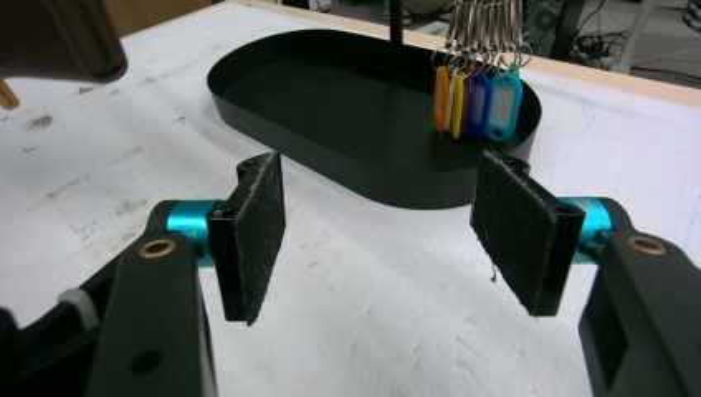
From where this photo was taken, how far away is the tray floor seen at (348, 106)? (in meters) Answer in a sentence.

The tray floor seen at (348, 106) appears at a camera distance of 0.316 m.

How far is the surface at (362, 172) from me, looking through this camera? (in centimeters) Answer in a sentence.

In this image, the depth of the surface at (362, 172) is roughly 21.9 cm.

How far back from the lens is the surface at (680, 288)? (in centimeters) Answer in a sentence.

The camera sees the surface at (680, 288) at a depth of 6.1 cm.

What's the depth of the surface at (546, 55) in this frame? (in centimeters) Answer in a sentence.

The surface at (546, 55) lies at roughly 146.2 cm from the camera.

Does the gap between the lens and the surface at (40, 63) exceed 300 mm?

no

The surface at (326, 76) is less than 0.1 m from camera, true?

no

